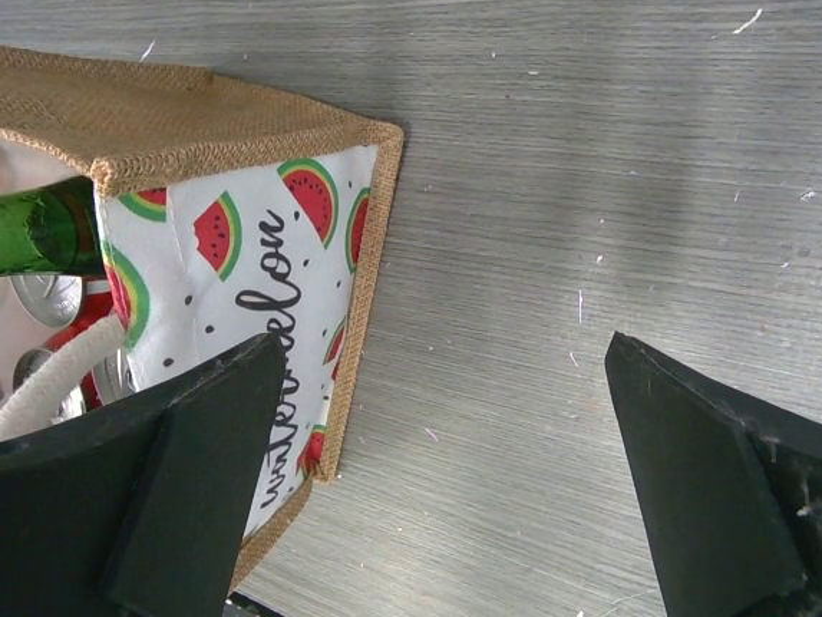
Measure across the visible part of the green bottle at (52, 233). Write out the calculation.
Real size: about 3.1 cm
Endpoints: (52, 184), (52, 273)
Size in pixels = 273 - 184 = 89 px
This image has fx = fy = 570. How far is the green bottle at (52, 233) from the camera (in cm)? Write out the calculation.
Distance = focal length * real size / size in pixels = 570 * 3.1 / 89 = 19.9 cm
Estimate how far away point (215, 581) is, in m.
0.108
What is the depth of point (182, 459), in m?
0.095
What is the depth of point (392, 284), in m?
0.309
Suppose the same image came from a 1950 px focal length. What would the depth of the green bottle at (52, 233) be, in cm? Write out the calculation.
Distance = focal length * real size / size in pixels = 1950 * 3.1 / 89 = 67.9 cm
